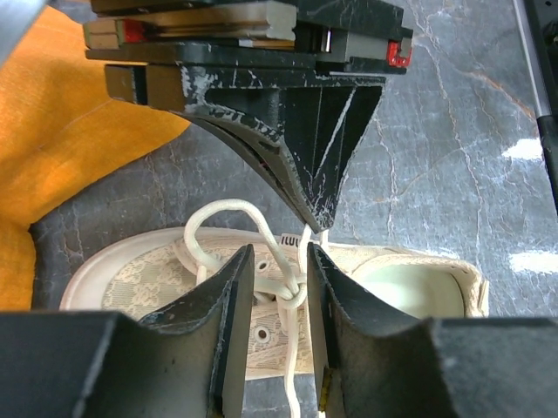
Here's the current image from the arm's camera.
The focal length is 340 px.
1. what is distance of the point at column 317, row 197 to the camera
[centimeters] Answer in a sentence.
The z-distance from the camera to the point at column 317, row 197 is 16 centimeters.
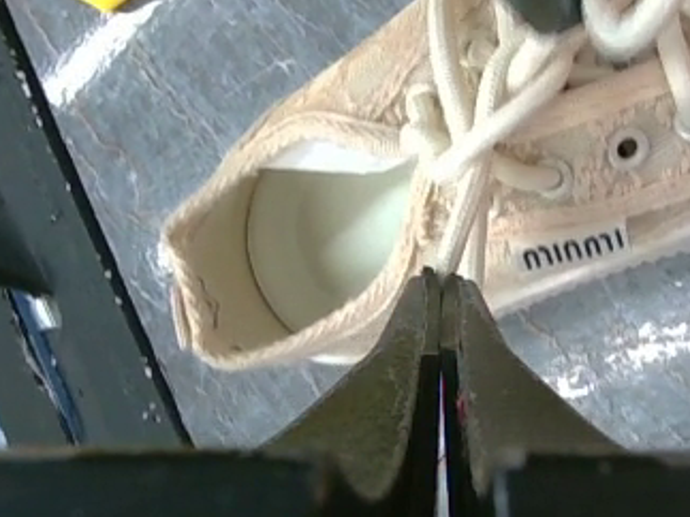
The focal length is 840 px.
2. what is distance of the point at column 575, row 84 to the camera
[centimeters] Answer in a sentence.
The z-distance from the camera to the point at column 575, row 84 is 16 centimeters.
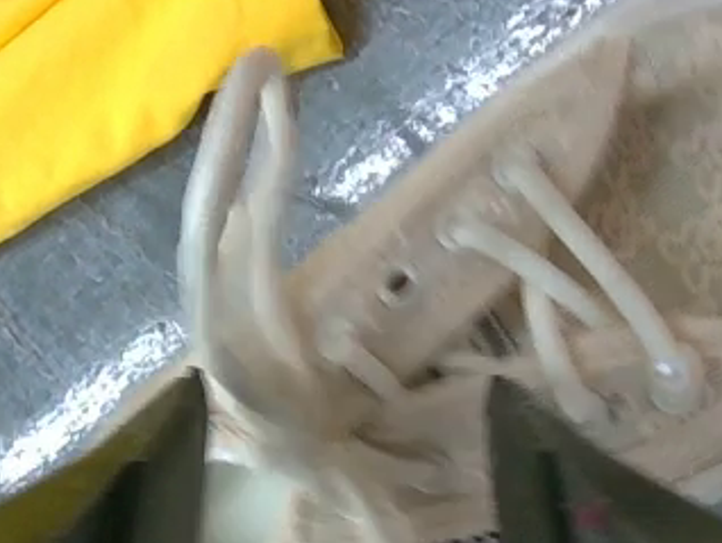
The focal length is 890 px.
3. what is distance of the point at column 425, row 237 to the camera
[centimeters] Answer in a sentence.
The z-distance from the camera to the point at column 425, row 237 is 17 centimeters.
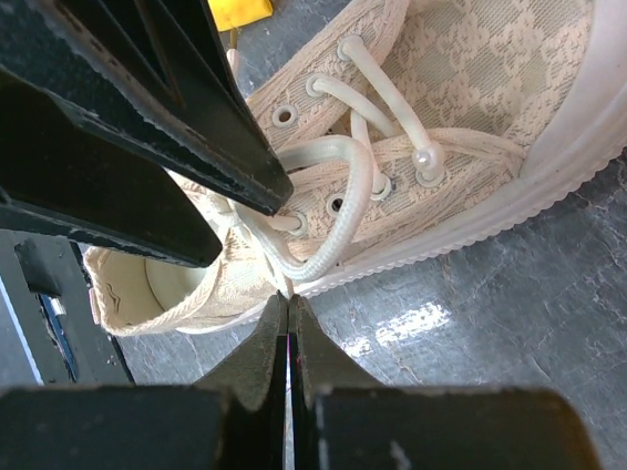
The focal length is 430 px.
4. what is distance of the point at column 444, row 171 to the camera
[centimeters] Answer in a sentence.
The z-distance from the camera to the point at column 444, row 171 is 14 centimeters.
